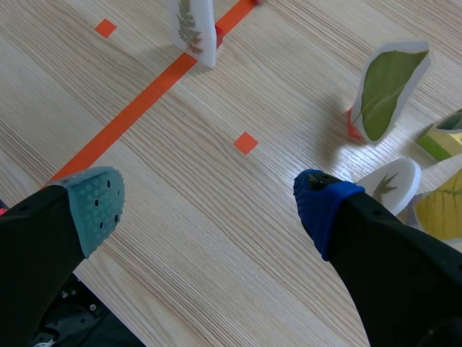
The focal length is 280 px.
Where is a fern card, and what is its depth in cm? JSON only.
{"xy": [393, 71], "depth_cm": 22.8}
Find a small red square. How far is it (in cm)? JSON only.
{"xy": [246, 142], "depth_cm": 31.4}
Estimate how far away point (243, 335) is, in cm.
26.7
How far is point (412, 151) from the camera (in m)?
0.32
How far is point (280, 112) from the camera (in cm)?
32.4
